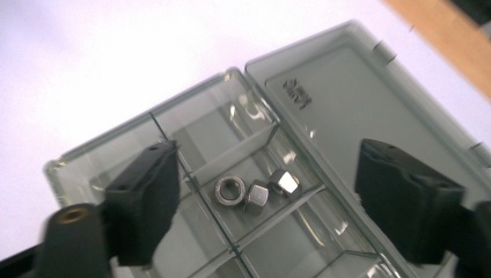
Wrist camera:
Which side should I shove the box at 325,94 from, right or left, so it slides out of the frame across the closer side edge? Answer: Left
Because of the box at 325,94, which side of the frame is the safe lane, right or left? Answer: Left
